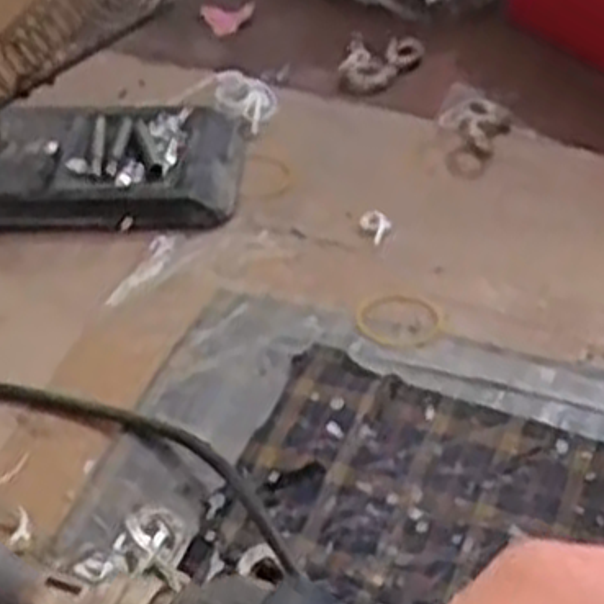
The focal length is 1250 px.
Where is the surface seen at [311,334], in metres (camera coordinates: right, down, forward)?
(0.004, 0.011, 0.436)

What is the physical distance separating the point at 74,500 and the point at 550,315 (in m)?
0.176

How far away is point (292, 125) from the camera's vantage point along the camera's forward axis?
1.728 ft

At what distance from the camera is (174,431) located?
1.315ft

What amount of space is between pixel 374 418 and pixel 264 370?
0.042 meters

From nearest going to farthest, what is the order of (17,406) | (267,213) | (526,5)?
(17,406)
(267,213)
(526,5)

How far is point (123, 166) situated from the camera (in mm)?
494

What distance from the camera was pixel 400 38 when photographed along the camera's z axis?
571 mm

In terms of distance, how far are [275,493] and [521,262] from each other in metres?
0.140

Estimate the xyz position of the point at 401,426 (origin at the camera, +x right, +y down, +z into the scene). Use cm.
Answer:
(3.3, 4.1, 40.5)

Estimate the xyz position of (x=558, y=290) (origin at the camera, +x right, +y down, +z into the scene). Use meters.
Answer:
(0.094, -0.004, 0.451)

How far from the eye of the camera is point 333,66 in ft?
1.829

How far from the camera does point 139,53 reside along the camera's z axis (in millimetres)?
580

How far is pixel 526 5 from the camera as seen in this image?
56.1 centimetres

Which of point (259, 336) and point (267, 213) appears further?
point (267, 213)

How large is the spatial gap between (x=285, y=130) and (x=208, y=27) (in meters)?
0.096

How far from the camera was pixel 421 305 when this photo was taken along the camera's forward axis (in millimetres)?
448

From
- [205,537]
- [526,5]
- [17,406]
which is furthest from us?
[526,5]

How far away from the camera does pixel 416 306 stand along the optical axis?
447mm

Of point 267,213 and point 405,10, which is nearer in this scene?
point 267,213

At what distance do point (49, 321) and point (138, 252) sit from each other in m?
0.045

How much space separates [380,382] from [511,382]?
4.4 cm
